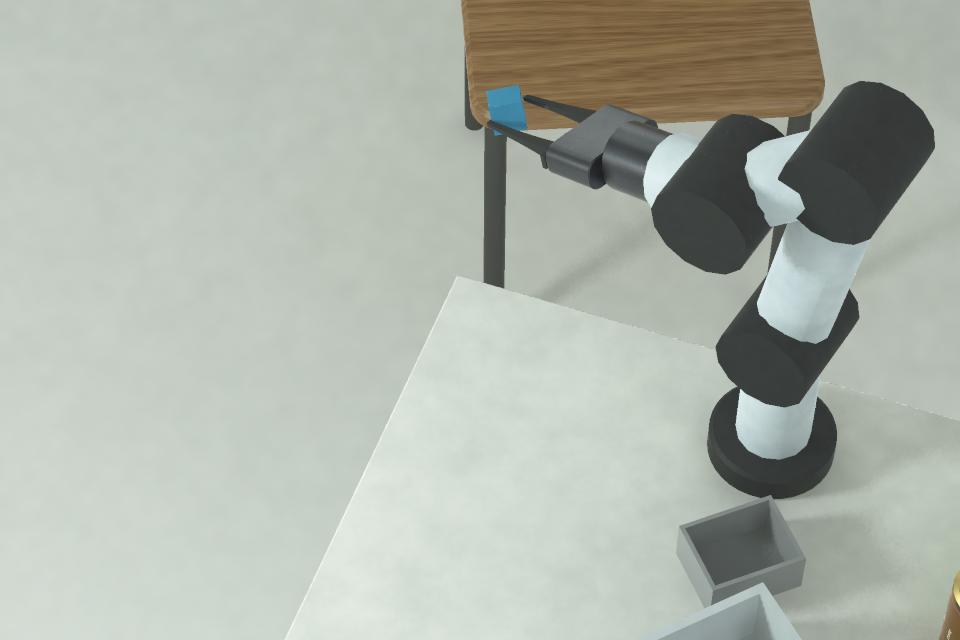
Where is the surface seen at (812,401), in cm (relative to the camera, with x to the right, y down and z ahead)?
(32.6, 8.0, 271.4)

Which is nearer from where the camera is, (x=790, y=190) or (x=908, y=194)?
(x=790, y=190)

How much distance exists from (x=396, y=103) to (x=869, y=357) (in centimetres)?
79.2

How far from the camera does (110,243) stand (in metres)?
3.851

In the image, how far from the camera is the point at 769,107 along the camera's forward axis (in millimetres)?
3399

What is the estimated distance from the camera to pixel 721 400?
2.811 m

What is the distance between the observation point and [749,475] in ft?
9.044

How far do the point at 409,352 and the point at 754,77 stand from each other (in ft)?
2.090

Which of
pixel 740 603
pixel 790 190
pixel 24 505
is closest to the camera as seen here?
pixel 790 190

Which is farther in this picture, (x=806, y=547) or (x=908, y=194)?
(x=908, y=194)

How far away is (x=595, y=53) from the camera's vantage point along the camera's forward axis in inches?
135.67

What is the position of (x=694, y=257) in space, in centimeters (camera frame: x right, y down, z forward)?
(19.2, -5.6, 248.2)

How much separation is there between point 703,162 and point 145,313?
1.489m

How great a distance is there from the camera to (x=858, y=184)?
236.2 cm

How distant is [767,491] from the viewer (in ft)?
9.071

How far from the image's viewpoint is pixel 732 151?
8.026 feet

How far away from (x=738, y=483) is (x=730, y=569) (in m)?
0.095
